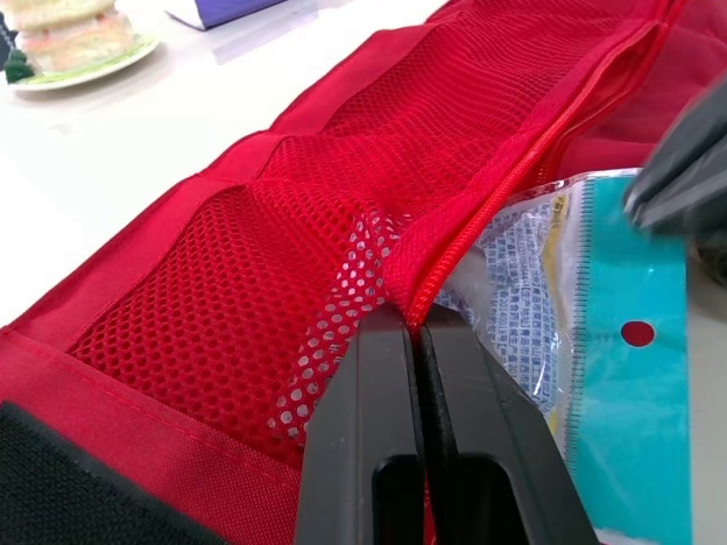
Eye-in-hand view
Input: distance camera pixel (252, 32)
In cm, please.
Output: 37.3 cm
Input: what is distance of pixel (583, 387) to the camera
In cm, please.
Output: 10.0 cm
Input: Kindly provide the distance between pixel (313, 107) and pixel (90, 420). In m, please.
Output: 0.147 m
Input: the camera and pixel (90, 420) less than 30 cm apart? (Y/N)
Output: Y
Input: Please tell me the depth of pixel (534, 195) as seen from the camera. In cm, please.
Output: 12.7 cm
